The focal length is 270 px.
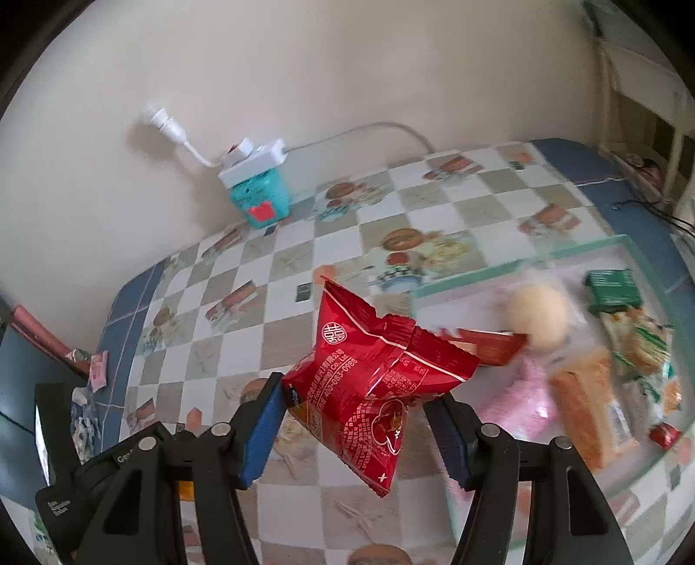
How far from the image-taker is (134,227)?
0.45 m

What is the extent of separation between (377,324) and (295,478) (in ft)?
0.61

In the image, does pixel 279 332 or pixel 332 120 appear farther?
pixel 332 120

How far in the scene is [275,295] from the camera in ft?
1.07

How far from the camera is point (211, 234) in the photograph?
19.40 inches

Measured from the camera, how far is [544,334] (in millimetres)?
164

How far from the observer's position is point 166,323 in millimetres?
382

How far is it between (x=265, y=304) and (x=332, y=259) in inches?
3.99

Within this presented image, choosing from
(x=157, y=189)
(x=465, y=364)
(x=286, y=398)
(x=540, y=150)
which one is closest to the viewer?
(x=465, y=364)

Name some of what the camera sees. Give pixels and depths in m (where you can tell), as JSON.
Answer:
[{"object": "crinkled red foil snack bag", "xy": [369, 383], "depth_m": 0.086}, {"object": "pink packet", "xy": [521, 396], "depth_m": 0.143}, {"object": "green packet", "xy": [613, 289]}, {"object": "round pale bun", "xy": [539, 317], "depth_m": 0.168}, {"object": "small red candy", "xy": [665, 435]}, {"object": "orange-brown wrapper", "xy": [591, 404]}]

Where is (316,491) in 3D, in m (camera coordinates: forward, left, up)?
(0.186, 0.030, -0.158)

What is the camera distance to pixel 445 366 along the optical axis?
0.08 meters

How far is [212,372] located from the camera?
29.2 centimetres

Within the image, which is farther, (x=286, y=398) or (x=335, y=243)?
(x=335, y=243)

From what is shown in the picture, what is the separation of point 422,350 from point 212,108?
0.47 m

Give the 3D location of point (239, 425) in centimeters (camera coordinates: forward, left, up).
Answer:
(7.3, 3.6, -3.8)

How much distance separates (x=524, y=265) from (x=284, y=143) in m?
0.40

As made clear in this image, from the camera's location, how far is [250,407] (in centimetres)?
8.3
